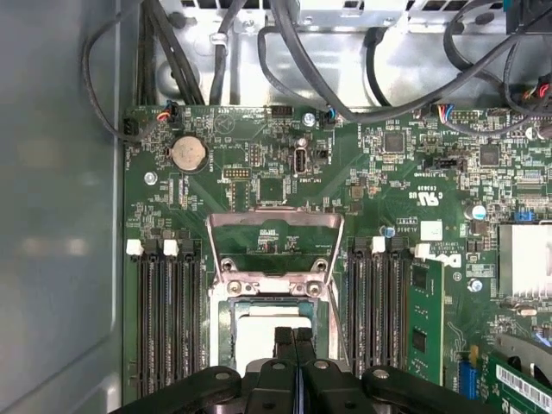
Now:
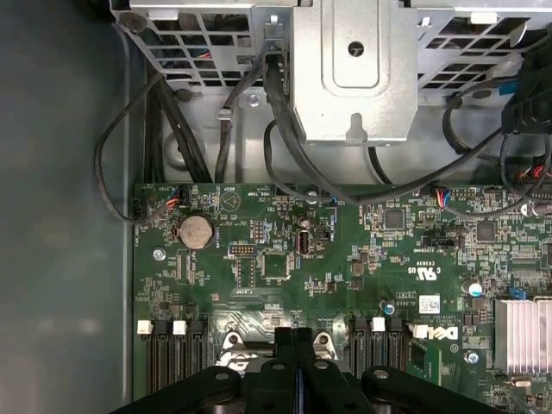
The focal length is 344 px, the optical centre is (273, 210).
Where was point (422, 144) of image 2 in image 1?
[423, 71]
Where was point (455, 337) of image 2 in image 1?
[458, 265]
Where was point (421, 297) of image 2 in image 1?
[422, 223]
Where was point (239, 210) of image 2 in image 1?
[233, 133]
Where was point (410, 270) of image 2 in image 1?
[411, 195]
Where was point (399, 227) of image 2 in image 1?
[399, 150]
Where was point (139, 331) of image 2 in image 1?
[129, 252]
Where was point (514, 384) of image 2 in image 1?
[519, 313]
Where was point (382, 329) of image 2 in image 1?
[382, 249]
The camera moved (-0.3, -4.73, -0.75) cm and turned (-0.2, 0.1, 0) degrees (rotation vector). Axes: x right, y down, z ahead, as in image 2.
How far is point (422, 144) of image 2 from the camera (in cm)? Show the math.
Same point in image 1: (423, 71)
Lens distortion: small
With the camera's turn undone = (423, 71) rotated by (0.2, -0.1, 0) degrees = (422, 70)
Shift in y = 70 − 144 = -74 px
Pixels from centre = 70 − 210 = -140 px
Depth = (focal length × move down − pixels from centre × move ahead) / shift = (344 × (-4.73) − (-140) × (-0.75)) / (-74) = (-1627.12 − 105) / (-74) = -1732.12 / (-74) = 23.4 cm
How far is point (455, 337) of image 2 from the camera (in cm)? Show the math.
Same point in image 1: (458, 265)
Lens distortion: small
With the camera's turn undone = (458, 265) rotated by (0.2, -0.1, 0) degrees = (457, 264)
Shift in y = 264 − 337 = -73 px
Pixels from centre = 264 − 210 = 54 px
Depth = (focal length × move down − pixels from centre × move ahead) / shift = (344 × (-4.73) − 54 × (-0.75)) / (-73) = (-1627.12 − (-40.5)) / (-73) = -1586.62 / (-73) = 21.7 cm
